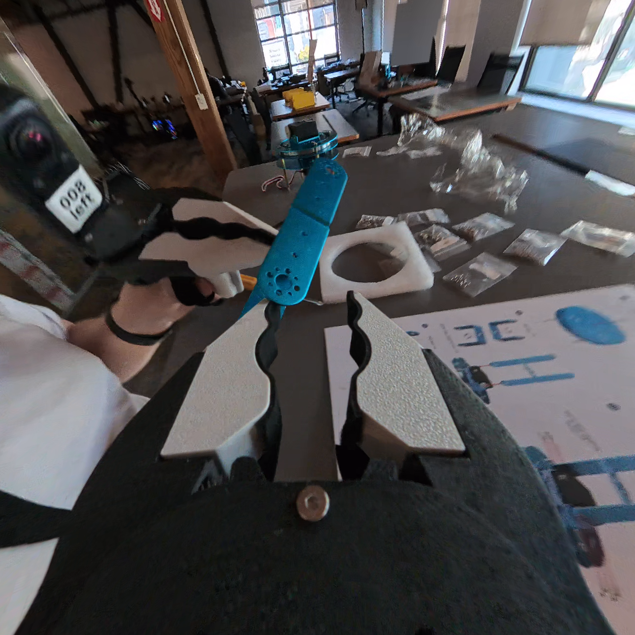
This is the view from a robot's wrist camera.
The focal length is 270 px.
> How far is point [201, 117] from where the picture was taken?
295 centimetres
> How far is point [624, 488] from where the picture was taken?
14 centimetres
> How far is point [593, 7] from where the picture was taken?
282 centimetres
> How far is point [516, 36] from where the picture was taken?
353 centimetres
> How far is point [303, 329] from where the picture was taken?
27 centimetres
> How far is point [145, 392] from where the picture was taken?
27 centimetres
